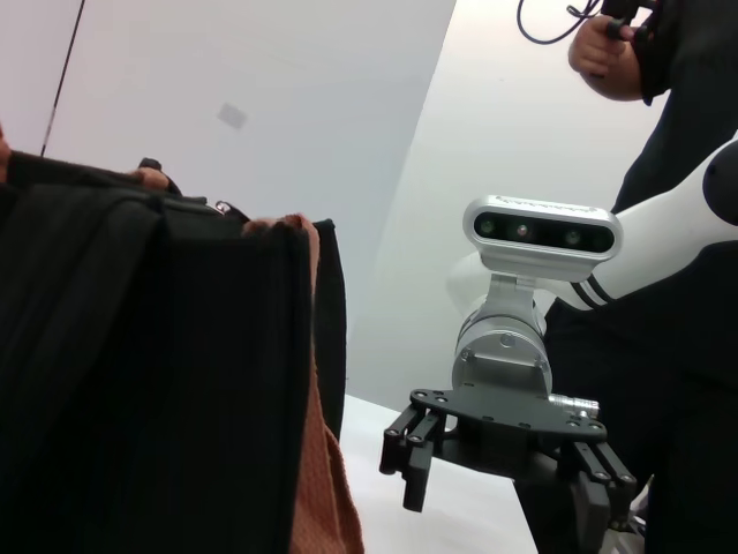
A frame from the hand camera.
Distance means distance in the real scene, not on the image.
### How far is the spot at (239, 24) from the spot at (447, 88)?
approx. 43.0 inches

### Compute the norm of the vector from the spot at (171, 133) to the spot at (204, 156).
approx. 1.8 inches

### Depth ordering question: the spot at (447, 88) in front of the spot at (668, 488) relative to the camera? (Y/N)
N

